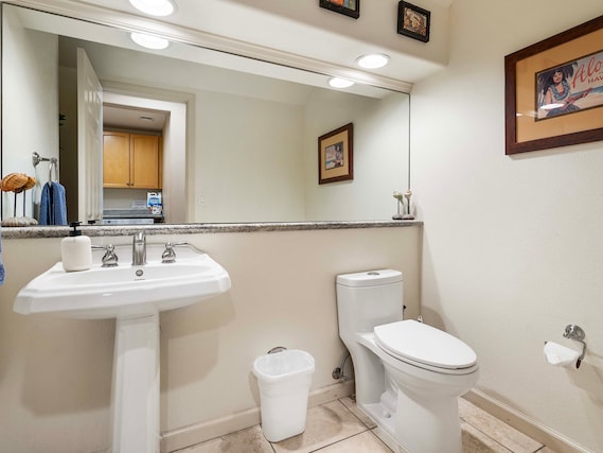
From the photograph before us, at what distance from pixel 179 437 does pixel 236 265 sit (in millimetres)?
793

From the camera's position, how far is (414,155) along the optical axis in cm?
206

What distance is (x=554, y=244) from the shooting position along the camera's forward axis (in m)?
1.36

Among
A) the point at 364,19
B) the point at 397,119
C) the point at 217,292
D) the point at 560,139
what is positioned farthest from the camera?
the point at 397,119

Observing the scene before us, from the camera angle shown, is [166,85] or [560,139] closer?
[560,139]

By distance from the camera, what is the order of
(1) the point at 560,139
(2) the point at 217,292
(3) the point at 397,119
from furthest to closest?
(3) the point at 397,119
(1) the point at 560,139
(2) the point at 217,292

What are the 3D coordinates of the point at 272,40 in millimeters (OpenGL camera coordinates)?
(-149, 972, -1597)

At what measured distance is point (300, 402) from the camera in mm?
1419

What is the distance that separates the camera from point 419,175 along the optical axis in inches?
80.2

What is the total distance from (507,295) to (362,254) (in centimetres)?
76

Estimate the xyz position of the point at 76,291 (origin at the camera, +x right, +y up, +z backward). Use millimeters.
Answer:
(-623, -180, -855)

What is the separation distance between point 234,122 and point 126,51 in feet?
2.23

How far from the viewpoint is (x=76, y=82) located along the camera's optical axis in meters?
1.49

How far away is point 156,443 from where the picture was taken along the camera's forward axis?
108cm

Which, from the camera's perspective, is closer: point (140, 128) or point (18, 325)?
point (18, 325)

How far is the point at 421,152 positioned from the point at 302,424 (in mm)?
1737

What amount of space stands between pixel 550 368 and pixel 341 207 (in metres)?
1.44

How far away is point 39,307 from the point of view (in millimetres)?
816

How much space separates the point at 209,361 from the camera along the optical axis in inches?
56.4

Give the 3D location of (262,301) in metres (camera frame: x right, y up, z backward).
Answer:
(-0.20, -0.38, -1.54)

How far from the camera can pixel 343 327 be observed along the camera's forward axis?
5.53ft

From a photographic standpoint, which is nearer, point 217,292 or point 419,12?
point 217,292

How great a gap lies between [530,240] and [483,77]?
899 mm
